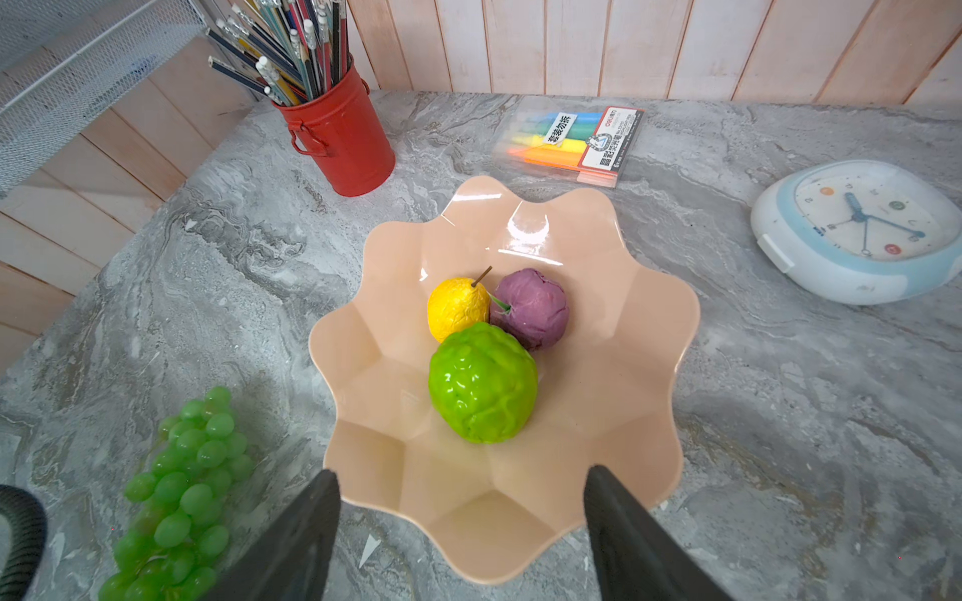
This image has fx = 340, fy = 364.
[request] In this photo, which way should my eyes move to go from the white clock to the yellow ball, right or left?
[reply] Left.
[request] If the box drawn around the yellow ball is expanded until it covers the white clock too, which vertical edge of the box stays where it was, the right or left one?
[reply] Left.
